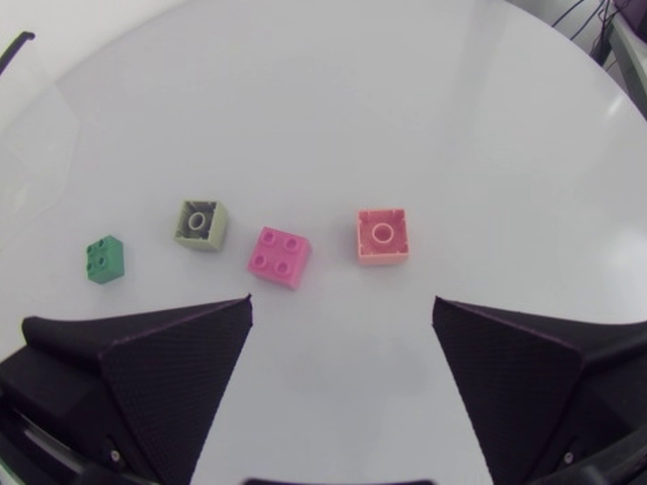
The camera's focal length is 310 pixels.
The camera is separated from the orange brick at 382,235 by 7.6 inches.
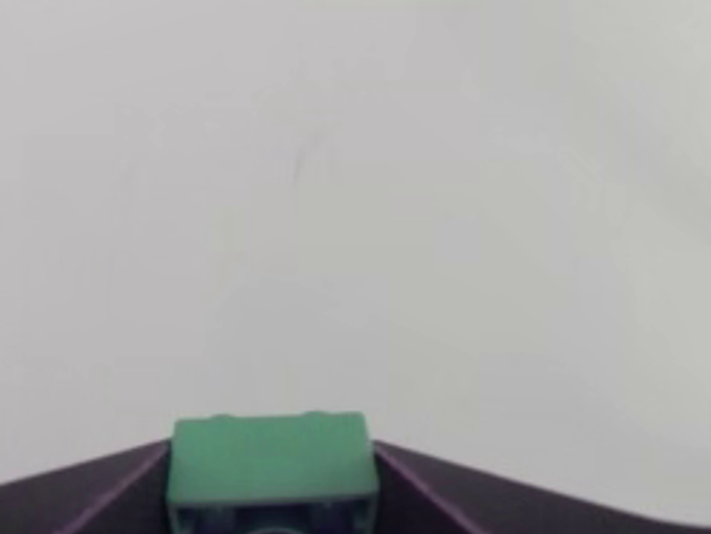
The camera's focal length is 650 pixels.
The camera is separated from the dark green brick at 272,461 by 3.6 inches.
